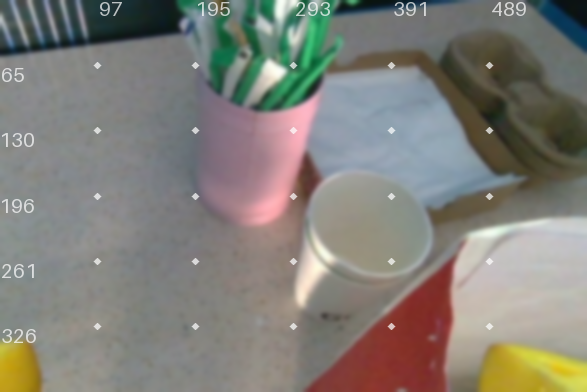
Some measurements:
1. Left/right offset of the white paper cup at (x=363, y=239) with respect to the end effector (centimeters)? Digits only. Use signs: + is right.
8.9
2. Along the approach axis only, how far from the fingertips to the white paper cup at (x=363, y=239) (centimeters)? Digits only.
25.7
